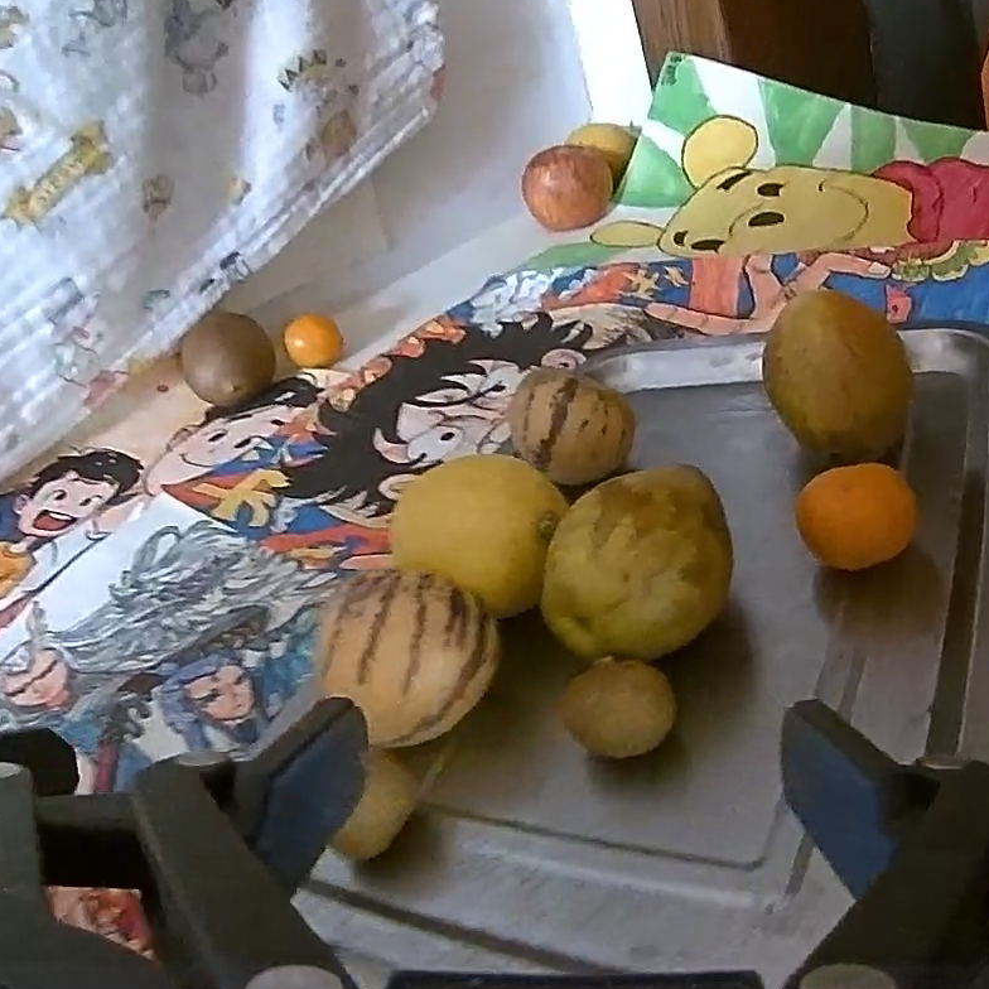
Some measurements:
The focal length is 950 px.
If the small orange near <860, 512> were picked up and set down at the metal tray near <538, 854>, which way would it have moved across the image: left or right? Left
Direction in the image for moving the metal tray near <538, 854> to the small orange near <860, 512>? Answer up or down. Up
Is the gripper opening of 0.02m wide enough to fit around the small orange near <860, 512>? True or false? False
